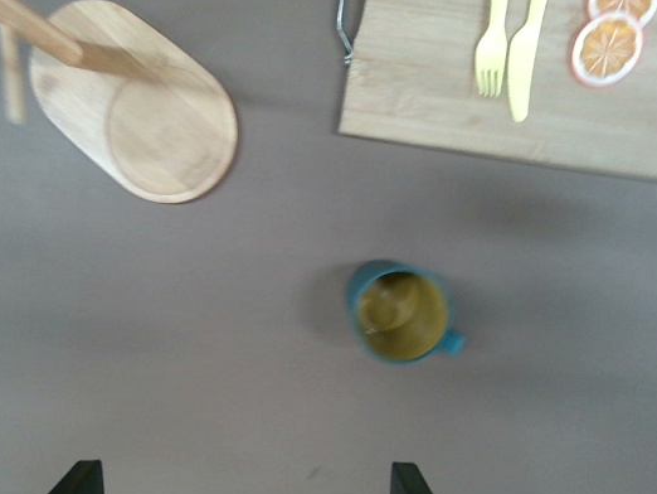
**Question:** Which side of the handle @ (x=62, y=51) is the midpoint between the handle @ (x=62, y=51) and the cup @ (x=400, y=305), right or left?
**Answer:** right

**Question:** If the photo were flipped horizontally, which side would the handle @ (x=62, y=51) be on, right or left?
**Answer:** right

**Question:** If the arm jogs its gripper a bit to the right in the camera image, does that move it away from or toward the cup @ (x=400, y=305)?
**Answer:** toward

